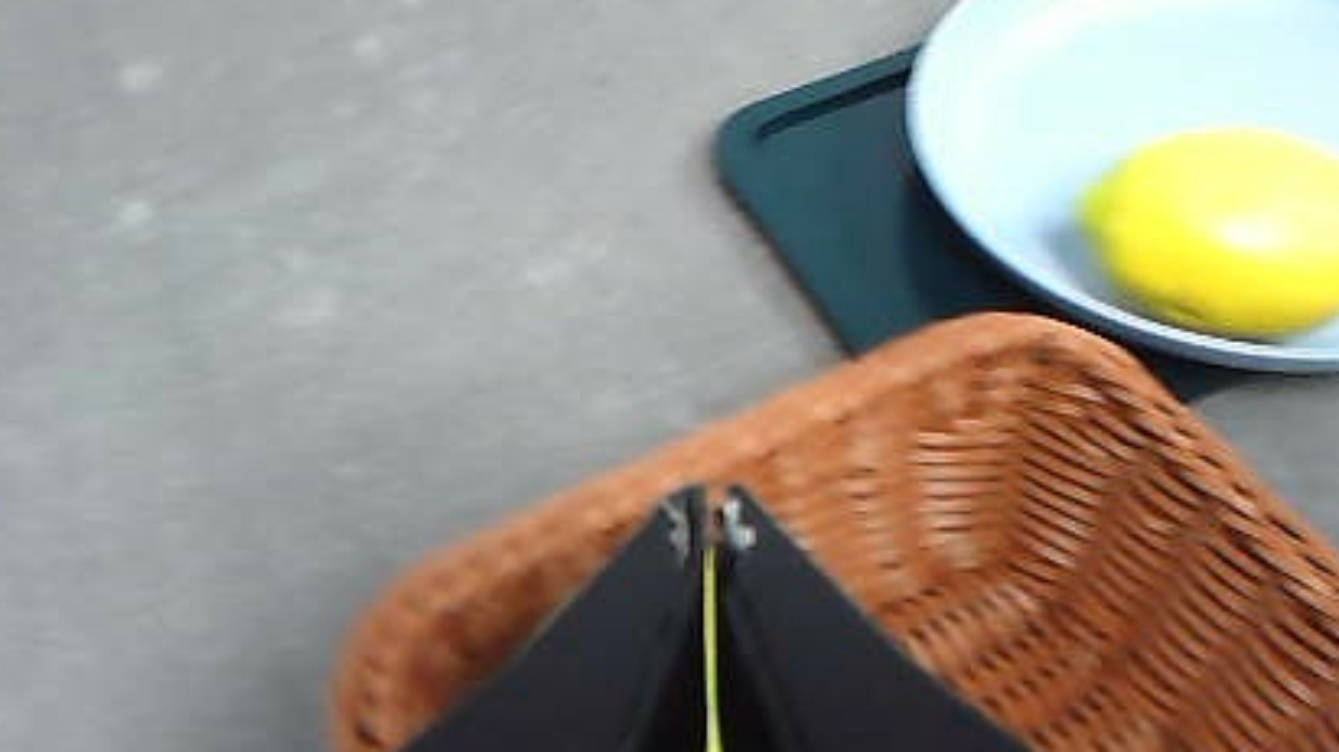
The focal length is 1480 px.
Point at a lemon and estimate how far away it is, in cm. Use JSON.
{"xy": [1252, 236], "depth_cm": 38.9}
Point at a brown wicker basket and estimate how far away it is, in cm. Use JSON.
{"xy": [1063, 545], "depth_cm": 36.1}
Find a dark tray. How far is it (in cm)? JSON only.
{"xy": [819, 164], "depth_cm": 49.4}
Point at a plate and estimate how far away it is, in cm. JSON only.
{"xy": [1122, 40], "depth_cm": 52.8}
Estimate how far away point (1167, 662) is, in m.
0.338
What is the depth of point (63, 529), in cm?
40.9
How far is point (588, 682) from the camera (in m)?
0.094
